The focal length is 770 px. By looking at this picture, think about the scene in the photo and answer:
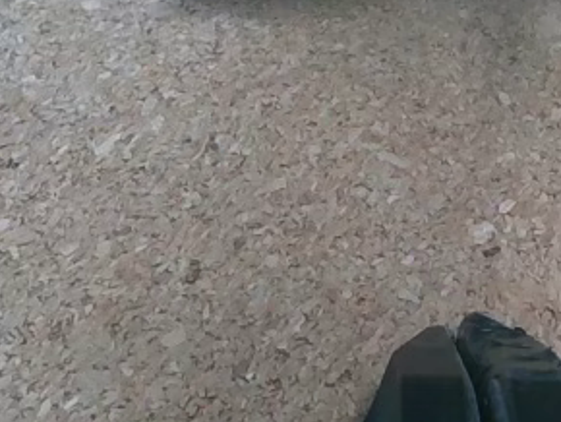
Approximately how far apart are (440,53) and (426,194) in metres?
0.035

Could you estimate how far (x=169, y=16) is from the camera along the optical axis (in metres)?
0.151

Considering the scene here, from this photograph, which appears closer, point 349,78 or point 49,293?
point 49,293

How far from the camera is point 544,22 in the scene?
0.148m

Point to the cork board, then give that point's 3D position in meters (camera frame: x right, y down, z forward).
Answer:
[70,260], at (-0.030, 0.008, 0.117)

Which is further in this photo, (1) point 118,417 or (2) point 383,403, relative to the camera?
(1) point 118,417

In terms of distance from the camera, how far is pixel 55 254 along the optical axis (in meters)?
0.118

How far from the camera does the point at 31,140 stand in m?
0.133

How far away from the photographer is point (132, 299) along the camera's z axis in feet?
0.369

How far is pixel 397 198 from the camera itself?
122mm

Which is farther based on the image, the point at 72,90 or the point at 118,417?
the point at 72,90

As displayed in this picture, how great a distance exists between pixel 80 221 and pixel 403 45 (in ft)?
0.218

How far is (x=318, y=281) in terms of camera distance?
0.113 meters

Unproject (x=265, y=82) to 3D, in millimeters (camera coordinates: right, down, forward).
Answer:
(-2, -22, 139)

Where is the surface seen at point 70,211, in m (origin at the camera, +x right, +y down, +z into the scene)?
(-0.032, 0.001, 0.123)

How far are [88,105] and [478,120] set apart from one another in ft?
0.219

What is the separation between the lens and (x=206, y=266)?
0.378 ft

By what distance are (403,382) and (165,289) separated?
0.147 ft
